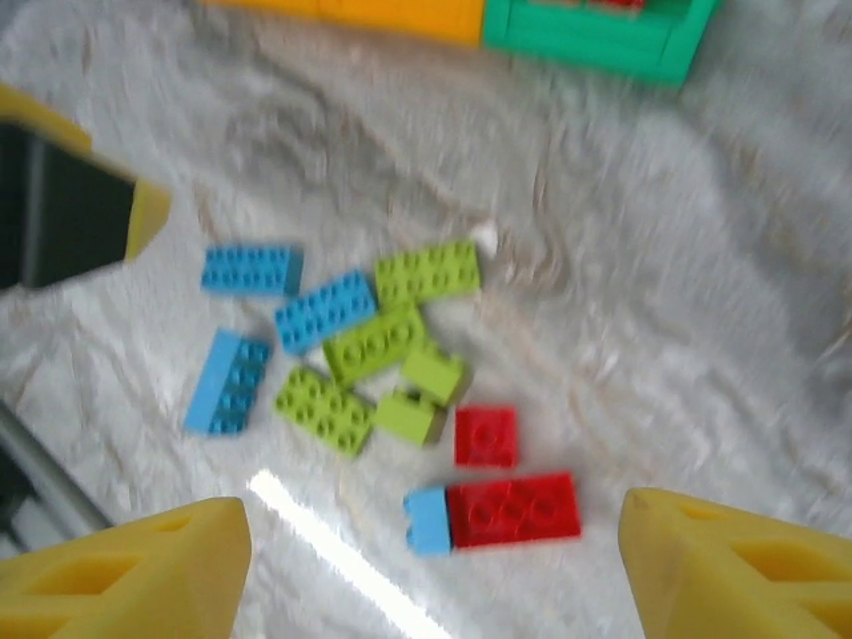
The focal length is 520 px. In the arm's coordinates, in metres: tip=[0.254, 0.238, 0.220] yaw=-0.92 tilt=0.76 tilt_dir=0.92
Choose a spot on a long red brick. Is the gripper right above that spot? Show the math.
Long red brick: at (513, 509)
Spot straight below the gripper: (524, 487)
Offset right in the image ~ -0.007 m
Offset up in the image ~ -0.011 m
Image right, in the arm's axes = (cos(yaw), sin(yaw)) = (cos(-0.92), sin(-0.92)) = (0.606, -0.796)
Image up, in the arm's axes = (-sin(yaw), cos(yaw)) = (0.796, 0.606)
Move = offset right * image right + offset up * image up = -0.007 * (0.606, -0.796) + (-0.011) * (0.796, 0.606) = (-0.013, -0.001) m
Target = tip + move = (0.254, 0.238) + (-0.013, -0.001) = (0.241, 0.237) m
Distance to move = sqrt((-0.013)**2 + (-0.001)**2) = 0.013 m
Lined up (within 0.02 m)? 0.013 < 0.02, so yes
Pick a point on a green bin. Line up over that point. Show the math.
Green bin: at (599, 33)
Spot straight below the gripper: (524, 487)
Offset right in the image ~ 0.061 m
Offset up in the image ~ 0.240 m
Image right, in the arm's axes = (cos(yaw), sin(yaw)) = (cos(-0.92), sin(-0.92)) = (0.606, -0.796)
Image up, in the arm's axes = (-sin(yaw), cos(yaw)) = (0.796, 0.606)
Move = offset right * image right + offset up * image up = 0.061 * (0.606, -0.796) + 0.240 * (0.796, 0.606) = (0.228, 0.097) m
Target = tip + move = (0.254, 0.238) + (0.228, 0.097) = (0.482, 0.335) m
Distance to move = sqrt(0.228**2 + 0.097**2) = 0.248 m
Lined up already (within 0.02 m)? 0.248 >= 0.02, so no
